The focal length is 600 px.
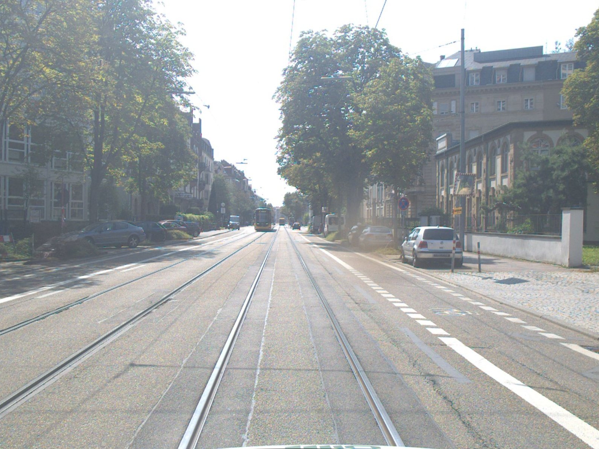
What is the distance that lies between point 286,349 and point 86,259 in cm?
1827

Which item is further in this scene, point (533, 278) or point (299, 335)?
point (533, 278)

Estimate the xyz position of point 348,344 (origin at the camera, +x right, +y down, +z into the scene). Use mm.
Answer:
(636, 1475, 7812)

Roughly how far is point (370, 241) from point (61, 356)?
29.1 m

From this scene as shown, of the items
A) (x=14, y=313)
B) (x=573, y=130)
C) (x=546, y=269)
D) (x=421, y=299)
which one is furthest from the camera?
(x=573, y=130)

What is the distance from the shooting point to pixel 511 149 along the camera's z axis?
136 ft

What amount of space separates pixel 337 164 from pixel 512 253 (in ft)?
82.6

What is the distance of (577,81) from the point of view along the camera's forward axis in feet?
105

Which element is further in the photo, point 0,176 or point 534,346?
point 0,176

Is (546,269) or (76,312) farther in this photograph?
(546,269)

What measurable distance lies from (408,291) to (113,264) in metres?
11.5

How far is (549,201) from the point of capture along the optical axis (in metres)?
33.8

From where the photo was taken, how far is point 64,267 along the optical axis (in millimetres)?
19502

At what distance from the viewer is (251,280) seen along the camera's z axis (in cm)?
1537

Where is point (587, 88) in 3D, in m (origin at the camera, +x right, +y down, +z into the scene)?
(14.92, -6.73, 31.27)

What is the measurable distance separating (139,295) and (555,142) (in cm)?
3490

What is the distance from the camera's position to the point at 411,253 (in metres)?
23.1

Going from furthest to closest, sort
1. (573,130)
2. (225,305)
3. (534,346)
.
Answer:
(573,130) → (225,305) → (534,346)

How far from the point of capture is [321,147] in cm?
5058

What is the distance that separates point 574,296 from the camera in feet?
45.2

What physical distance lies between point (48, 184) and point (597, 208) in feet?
123

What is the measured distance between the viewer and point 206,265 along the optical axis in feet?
67.2

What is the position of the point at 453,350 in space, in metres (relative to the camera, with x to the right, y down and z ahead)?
(1.91, 1.49, 7.51)
